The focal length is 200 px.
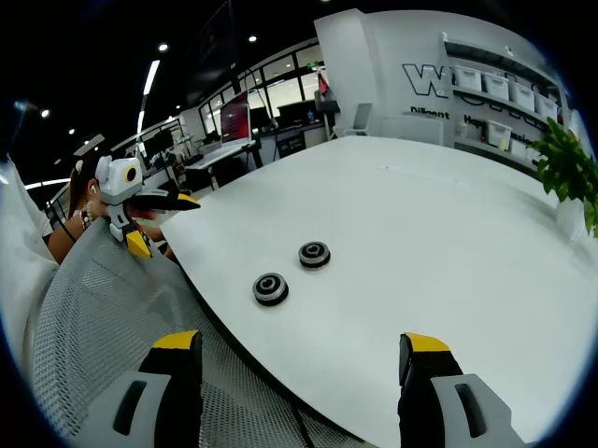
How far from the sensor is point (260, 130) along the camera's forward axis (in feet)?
8.57

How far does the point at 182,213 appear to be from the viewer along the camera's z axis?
55.1cm

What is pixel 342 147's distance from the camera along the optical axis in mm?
851

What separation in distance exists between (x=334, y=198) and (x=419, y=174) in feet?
0.96

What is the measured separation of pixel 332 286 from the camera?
23.9 centimetres

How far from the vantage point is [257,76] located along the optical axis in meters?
3.23

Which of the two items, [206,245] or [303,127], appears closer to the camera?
[206,245]

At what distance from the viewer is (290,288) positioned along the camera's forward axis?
0.806 feet

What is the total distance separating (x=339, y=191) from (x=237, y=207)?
25.5cm

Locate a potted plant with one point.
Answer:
(569, 172)

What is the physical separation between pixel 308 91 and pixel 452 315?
153.03 inches

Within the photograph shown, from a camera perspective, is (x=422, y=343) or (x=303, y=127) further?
(x=303, y=127)

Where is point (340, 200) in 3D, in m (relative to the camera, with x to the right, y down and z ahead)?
(0.085, -0.081, 0.415)

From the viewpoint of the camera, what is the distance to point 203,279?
28.6 centimetres

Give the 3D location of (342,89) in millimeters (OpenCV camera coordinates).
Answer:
(526, -1906, 1961)

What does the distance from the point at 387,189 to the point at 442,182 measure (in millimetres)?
187

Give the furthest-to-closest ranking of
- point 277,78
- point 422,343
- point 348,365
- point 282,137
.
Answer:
point 277,78 > point 282,137 > point 348,365 > point 422,343

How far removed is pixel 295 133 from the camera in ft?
7.13
